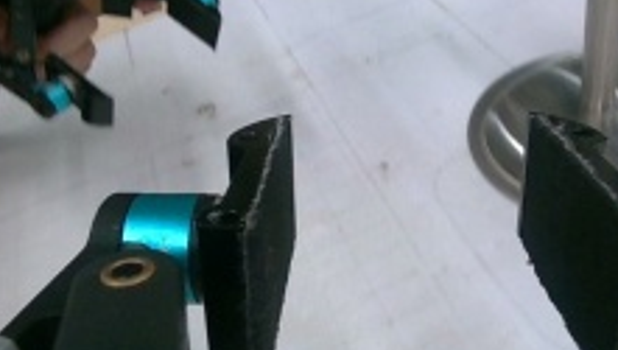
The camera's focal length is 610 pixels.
[request] Which is nearest the camera out of the surface at x=146, y=242 and the surface at x=60, y=144? Answer in a sentence.
[reply] When the surface at x=146, y=242 and the surface at x=60, y=144 are compared by distance to the camera, the closer is the surface at x=146, y=242.
[request] Which is nearest the camera out of the surface at x=434, y=253 and the surface at x=216, y=250? Answer in a sentence.
[reply] When the surface at x=434, y=253 and the surface at x=216, y=250 are compared by distance to the camera, the closer is the surface at x=216, y=250.
[request] Which is nearest the camera out of the surface at x=51, y=43 and the surface at x=583, y=245? Answer in a sentence.
[reply] When the surface at x=51, y=43 and the surface at x=583, y=245 are compared by distance to the camera, the closer is the surface at x=583, y=245.
